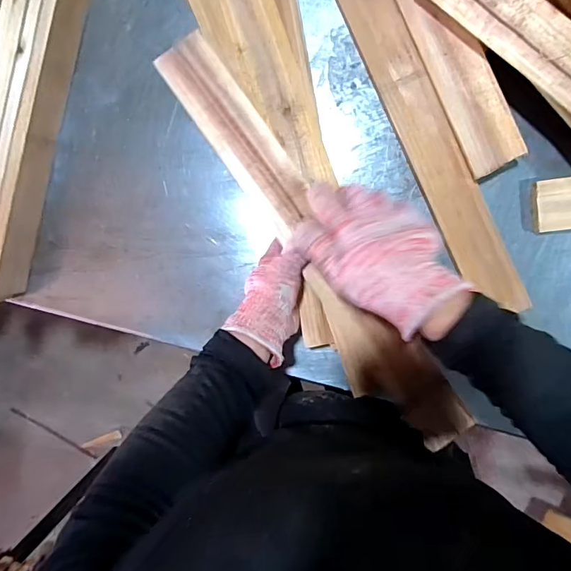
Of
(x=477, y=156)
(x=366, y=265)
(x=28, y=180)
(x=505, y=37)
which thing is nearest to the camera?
(x=366, y=265)

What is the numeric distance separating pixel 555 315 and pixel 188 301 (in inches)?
17.29

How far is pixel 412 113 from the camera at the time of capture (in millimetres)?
482

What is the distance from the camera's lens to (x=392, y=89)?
48.2 centimetres

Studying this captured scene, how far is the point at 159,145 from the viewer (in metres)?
0.535

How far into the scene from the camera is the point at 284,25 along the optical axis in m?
0.469

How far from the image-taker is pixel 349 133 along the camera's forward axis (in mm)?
511

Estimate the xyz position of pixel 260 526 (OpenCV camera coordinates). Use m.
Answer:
(-0.011, 0.106, 0.211)

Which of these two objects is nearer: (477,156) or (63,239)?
(477,156)

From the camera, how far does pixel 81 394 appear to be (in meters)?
1.463

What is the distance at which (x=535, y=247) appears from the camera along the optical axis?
49.9cm

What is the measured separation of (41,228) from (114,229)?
9.2cm

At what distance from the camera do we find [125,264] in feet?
1.836

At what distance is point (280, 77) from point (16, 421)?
139.2cm

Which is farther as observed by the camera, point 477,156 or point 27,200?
point 27,200

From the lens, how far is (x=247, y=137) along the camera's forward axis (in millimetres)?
449

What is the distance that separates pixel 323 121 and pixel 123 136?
0.814 feet

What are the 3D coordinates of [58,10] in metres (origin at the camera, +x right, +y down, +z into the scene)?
(-0.256, -0.314, 0.482)

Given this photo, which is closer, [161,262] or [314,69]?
[314,69]

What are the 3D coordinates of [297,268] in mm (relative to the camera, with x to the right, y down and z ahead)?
(13, -19, 434)

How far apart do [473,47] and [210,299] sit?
0.419m

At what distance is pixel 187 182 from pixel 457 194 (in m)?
0.325

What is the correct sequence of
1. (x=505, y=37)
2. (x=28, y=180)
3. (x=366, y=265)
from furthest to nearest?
(x=28, y=180) → (x=505, y=37) → (x=366, y=265)
